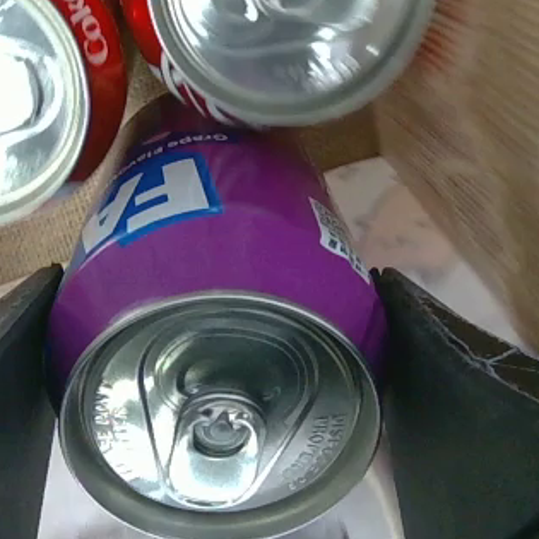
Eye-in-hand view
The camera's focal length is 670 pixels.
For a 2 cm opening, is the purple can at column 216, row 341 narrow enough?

no

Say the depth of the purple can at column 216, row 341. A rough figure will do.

around 10 cm

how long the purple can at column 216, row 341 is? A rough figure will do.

around 9 cm

